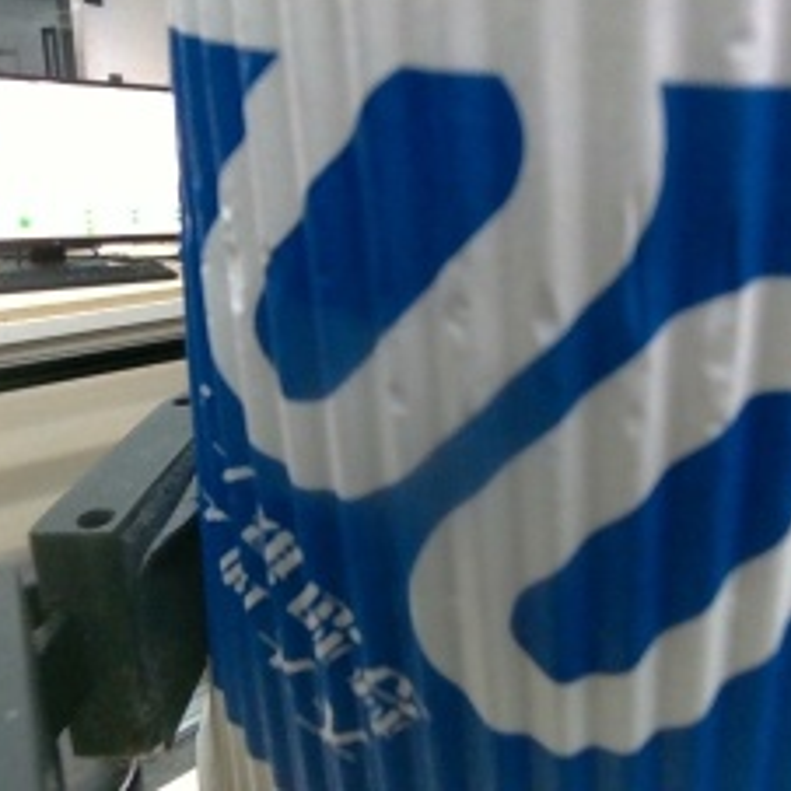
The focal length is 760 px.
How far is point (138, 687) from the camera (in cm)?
6.9
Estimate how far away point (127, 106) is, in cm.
169.0
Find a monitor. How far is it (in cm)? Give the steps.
Pixel: (26, 166)
Endpoints: (10, 261), (26, 80)
Span in the image = √((26 - 10)² + (261 - 80)²) = 182 px
Real span ≈ 38.0 cm
Distance from the camera = focal length · real span / span in the image = 760 · 38.0 / 182 = 158.7 cm
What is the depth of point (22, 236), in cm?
162.7
